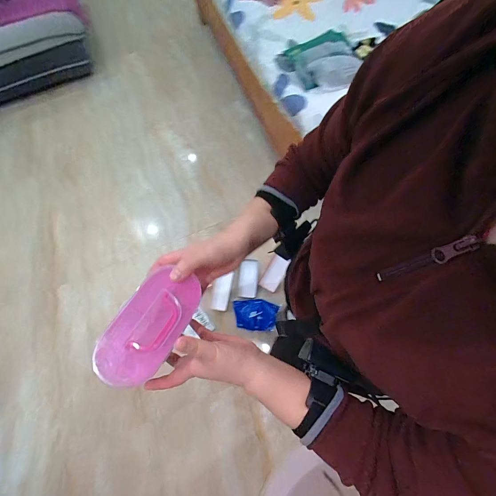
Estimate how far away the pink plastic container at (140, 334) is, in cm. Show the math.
Edge pixels: (193, 275), (112, 386)
Physical size ≈ 16.5 cm
Size in the image = sqrt((193 - 112)^2 + (386 - 275)^2) = 137 px
Focal length ≈ 270 px
Distance = focal length * physical size / size in the image = 270 * 16.5 / 137 = 32.5 cm
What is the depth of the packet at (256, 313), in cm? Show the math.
Edge pixels: (233, 309), (279, 309)
Physical size ≈ 22.8 cm
Size in the image = 279 - 233 = 46 px
Distance = focal length * physical size / size in the image = 270 * 22.8 / 46 = 133.8 cm
